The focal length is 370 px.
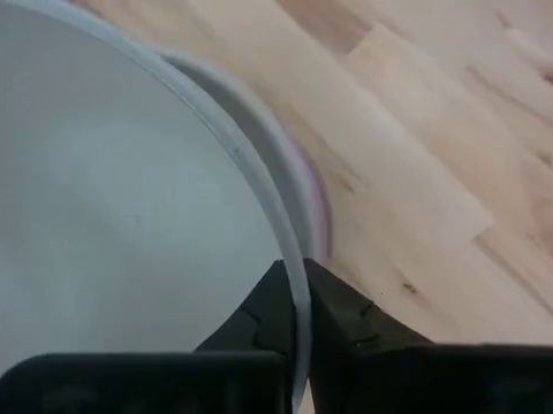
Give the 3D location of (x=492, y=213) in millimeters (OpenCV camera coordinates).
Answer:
(142, 4, 255)

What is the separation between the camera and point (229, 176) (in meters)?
0.114

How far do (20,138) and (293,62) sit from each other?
0.196m

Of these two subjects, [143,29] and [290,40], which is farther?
[143,29]

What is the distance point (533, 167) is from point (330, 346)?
242 mm

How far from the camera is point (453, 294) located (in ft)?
0.866

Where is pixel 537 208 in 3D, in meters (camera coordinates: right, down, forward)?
(0.167, 0.001, 0.249)

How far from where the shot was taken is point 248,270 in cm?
12.0

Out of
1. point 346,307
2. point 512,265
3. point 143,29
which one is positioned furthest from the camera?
point 143,29

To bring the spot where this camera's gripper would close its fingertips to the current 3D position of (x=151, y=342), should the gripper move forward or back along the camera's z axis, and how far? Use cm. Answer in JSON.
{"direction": "forward", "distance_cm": 2.3}

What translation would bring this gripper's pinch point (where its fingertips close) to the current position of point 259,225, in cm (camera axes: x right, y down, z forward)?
(-0.9, -1.3, 0.6)

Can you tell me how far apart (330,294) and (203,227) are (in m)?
0.055

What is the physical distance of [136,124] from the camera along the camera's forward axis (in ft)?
0.375

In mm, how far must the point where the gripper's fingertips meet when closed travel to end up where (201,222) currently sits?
34

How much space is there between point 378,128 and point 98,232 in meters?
0.200

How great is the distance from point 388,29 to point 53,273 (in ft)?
0.812

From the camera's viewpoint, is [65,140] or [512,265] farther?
[512,265]

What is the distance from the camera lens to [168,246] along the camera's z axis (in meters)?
0.127

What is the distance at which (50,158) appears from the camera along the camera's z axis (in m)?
0.125

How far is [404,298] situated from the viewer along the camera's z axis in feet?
0.887

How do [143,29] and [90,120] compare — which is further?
[143,29]

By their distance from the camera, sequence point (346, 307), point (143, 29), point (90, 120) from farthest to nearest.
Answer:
1. point (143, 29)
2. point (90, 120)
3. point (346, 307)

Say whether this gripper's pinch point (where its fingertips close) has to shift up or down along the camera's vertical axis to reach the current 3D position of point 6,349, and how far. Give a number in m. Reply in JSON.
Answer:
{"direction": "down", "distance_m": 0.036}

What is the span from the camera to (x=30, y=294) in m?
0.138

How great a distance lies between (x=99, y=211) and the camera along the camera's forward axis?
129 mm

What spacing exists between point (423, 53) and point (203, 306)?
0.223 meters

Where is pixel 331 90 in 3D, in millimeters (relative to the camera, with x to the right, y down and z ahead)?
(38, -83, 268)
